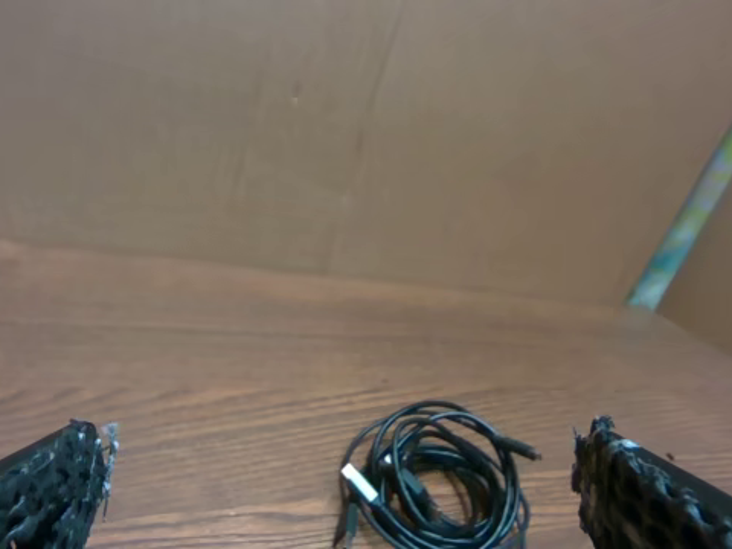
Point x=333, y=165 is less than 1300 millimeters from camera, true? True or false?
True

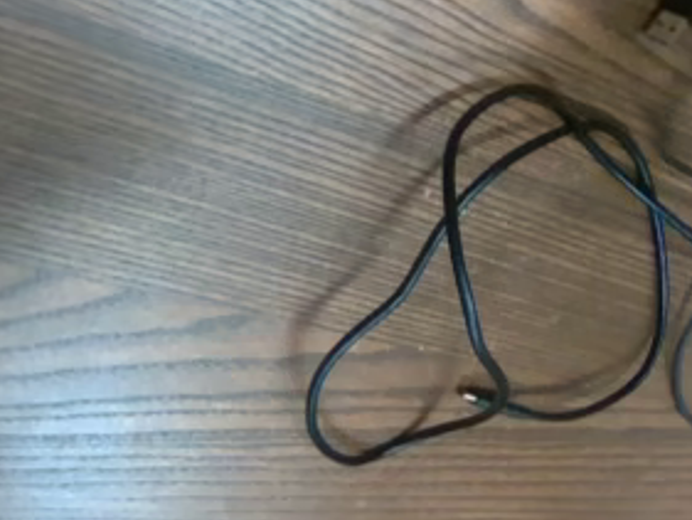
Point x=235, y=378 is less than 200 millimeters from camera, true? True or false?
False

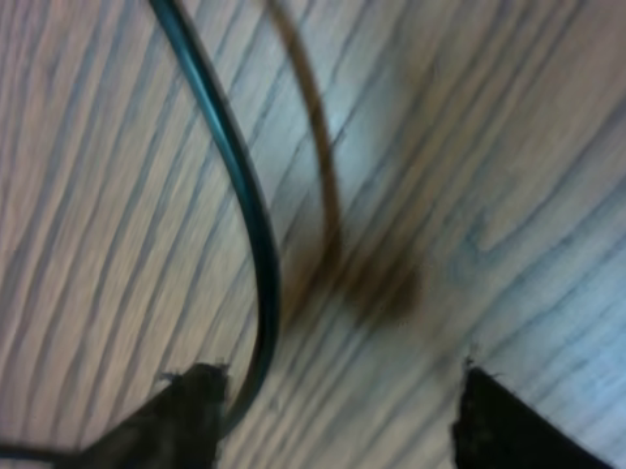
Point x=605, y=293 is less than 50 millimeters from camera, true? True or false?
False

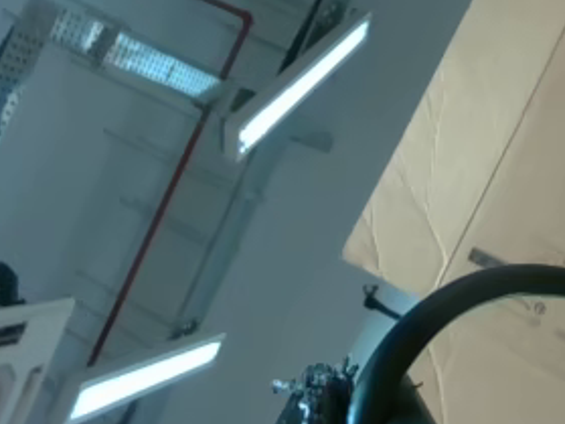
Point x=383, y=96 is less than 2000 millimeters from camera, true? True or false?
False

